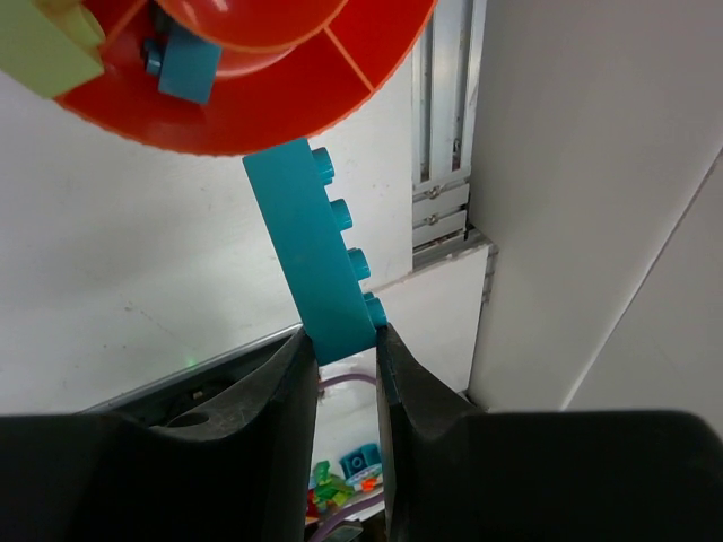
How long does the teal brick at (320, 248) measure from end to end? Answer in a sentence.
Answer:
I'd put the teal brick at (320, 248) at 63 mm.
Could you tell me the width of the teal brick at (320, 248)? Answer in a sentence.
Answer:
I'd put it at 19 mm.
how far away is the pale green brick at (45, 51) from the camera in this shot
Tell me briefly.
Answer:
Depth: 110 mm.
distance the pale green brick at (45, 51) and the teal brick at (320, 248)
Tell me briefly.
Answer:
About 84 mm, straight-line.
